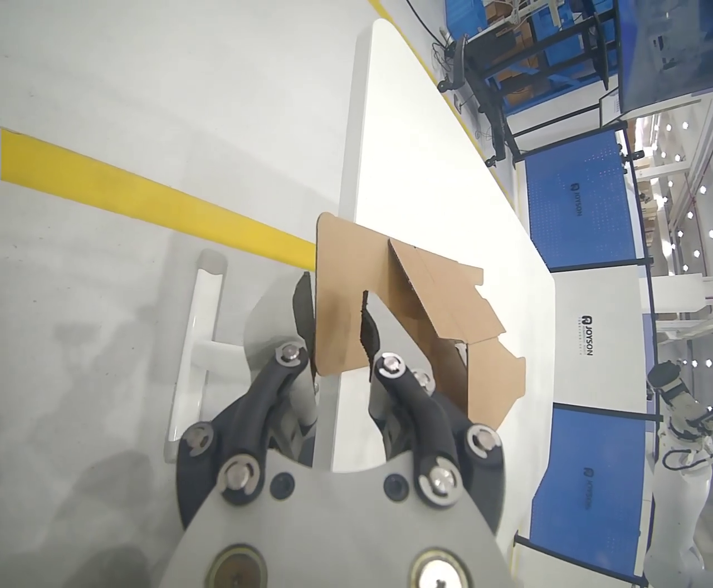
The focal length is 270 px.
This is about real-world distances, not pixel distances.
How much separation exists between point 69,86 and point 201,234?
1.303 ft

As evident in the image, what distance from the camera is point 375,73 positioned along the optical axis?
0.560 feet

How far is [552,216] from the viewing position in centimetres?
296.8

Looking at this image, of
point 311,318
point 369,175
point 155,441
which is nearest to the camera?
point 311,318

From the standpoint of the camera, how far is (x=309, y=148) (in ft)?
3.120

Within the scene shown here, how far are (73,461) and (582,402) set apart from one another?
3.619m

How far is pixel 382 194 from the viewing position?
171 millimetres

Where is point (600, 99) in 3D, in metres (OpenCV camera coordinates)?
(2.203, -1.691, 2.015)

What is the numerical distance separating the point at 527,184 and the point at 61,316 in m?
4.250

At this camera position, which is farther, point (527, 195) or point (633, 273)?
point (527, 195)

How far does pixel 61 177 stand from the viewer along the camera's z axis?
0.483 metres

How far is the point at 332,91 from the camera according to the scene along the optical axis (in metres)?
1.057

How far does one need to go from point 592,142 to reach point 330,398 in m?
4.263

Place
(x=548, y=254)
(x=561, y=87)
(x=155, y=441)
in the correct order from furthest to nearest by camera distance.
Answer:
(x=548, y=254) > (x=561, y=87) > (x=155, y=441)

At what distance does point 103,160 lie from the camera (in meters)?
0.533

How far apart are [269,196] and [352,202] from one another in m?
0.748

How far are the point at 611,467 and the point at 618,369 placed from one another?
91.1 cm

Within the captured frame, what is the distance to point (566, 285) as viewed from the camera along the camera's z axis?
2.772m

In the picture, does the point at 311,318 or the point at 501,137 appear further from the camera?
the point at 501,137

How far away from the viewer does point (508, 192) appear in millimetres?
3049

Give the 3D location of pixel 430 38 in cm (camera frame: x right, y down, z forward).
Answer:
(64.1, -186.6, 178.9)

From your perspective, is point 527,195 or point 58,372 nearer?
point 58,372

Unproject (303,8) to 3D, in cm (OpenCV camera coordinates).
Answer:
(-14.6, -114.9, 97.2)
